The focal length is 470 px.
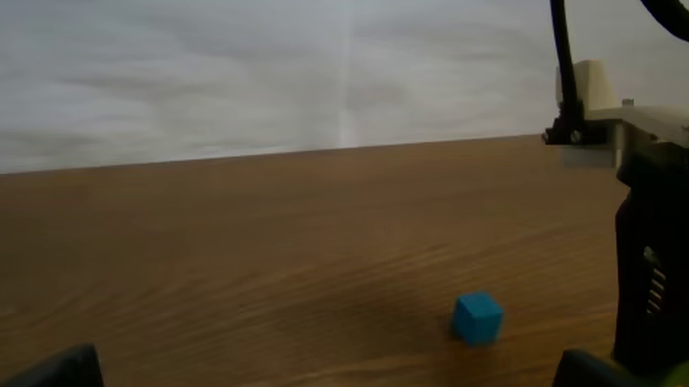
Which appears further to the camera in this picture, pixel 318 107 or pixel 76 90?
pixel 318 107

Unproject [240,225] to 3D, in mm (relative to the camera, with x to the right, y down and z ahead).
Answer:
(-109, 33, 487)

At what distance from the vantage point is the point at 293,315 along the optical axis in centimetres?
37.3

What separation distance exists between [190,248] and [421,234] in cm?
23.5

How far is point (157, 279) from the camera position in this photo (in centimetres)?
39.8

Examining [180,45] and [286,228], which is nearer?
[286,228]

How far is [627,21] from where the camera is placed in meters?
0.767

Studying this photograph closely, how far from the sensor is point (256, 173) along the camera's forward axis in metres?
0.603

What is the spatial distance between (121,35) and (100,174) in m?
0.169

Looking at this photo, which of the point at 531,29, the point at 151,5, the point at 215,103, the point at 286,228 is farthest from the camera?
the point at 531,29

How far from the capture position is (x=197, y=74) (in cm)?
57.8

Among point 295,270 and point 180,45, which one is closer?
point 295,270

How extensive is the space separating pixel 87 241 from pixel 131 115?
0.195 meters

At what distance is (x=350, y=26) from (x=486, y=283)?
0.371m

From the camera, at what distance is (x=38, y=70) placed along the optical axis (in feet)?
1.683

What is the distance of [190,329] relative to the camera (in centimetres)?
35.0

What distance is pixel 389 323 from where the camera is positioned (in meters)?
0.374

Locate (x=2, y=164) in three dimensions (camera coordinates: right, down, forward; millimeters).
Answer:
(-414, -35, 545)

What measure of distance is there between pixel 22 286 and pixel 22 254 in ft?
0.167

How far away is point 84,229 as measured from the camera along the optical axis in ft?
1.494

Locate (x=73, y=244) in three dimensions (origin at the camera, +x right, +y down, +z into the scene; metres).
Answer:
(-0.259, 0.048, 0.434)

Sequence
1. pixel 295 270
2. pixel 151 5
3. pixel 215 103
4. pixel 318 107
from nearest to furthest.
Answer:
1. pixel 295 270
2. pixel 151 5
3. pixel 215 103
4. pixel 318 107

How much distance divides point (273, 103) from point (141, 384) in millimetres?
414
